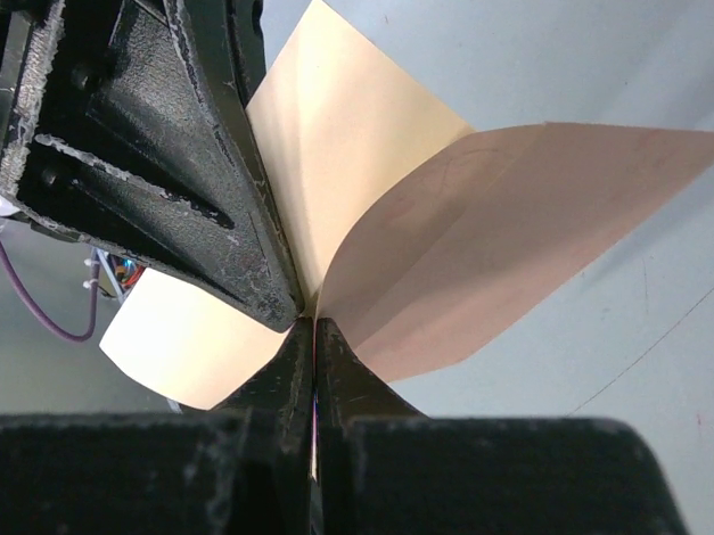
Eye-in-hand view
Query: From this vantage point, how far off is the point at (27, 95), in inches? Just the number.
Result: 4
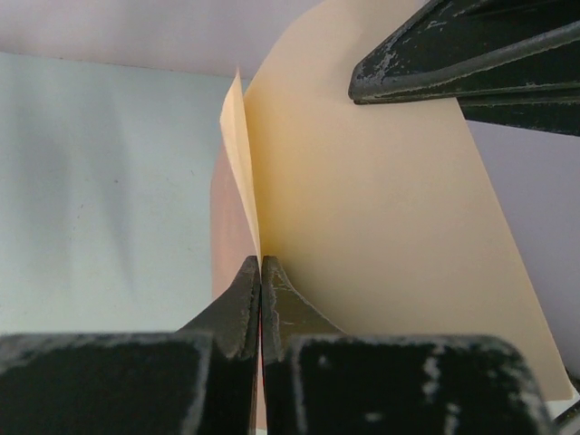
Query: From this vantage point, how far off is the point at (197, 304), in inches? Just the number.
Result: 17
